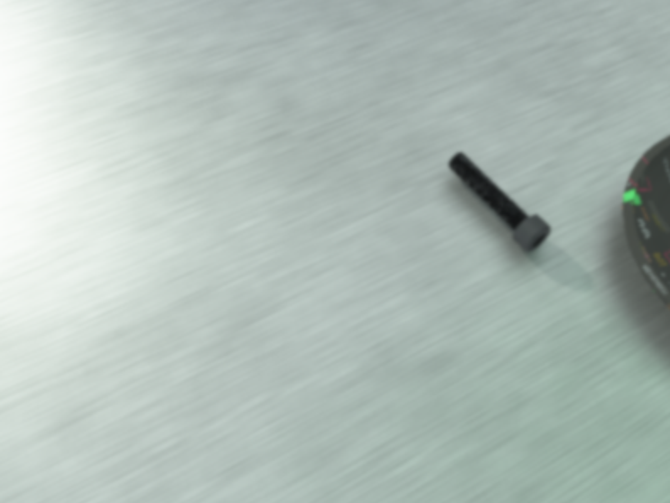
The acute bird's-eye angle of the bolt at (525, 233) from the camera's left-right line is 54°.
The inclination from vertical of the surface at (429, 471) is 90°.
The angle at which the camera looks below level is 55°.
